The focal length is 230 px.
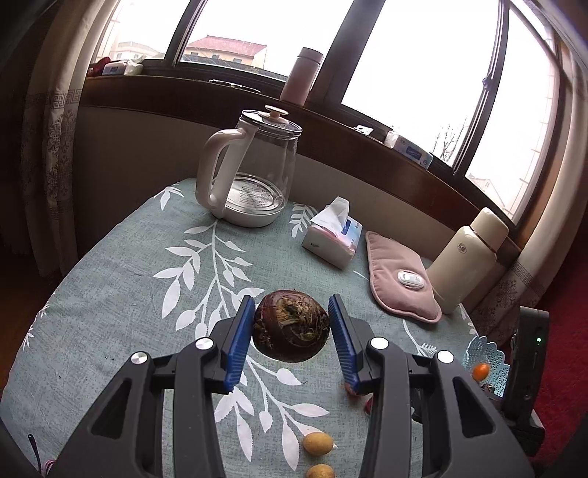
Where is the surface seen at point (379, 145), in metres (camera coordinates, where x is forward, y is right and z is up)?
(0.514, 0.226, 0.252)

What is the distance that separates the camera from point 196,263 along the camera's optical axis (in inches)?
11.12

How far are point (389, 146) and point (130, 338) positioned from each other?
665 millimetres

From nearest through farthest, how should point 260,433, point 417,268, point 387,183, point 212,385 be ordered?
1. point 212,385
2. point 260,433
3. point 417,268
4. point 387,183

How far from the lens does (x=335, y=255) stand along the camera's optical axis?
396mm

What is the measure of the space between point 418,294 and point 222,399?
1.208ft

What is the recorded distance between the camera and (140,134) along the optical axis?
502 mm

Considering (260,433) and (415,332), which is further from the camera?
(415,332)

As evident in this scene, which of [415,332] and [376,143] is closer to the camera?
[415,332]

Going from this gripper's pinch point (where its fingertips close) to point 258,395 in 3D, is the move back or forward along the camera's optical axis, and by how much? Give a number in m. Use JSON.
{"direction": "forward", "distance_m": 0.055}

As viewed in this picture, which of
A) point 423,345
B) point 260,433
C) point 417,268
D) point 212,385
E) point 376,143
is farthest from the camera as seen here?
point 376,143

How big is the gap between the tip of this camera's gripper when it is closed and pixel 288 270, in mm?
211

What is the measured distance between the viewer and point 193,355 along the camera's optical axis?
6.7 cm

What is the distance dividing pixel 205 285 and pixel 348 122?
0.618m

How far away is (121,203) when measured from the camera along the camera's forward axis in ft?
1.999

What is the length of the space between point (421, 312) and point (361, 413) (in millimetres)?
230

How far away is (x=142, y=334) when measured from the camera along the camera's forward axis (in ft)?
0.585

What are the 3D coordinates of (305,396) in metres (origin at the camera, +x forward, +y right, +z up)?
(0.199, 0.015, -0.163)

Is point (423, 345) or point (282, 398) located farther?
point (423, 345)

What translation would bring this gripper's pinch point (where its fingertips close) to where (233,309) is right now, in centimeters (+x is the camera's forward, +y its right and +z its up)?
(12.4, -6.8, -4.5)

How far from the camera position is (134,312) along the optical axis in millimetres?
191

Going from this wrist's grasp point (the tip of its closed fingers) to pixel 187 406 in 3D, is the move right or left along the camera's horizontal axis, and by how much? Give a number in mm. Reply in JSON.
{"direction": "left", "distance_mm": 28}

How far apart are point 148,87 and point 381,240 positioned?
76.0cm

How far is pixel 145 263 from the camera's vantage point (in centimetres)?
24.1

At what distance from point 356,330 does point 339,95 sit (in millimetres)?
698

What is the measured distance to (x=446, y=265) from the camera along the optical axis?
0.413 metres

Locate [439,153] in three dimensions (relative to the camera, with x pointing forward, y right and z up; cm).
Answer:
(63.9, 53.0, 32.0)
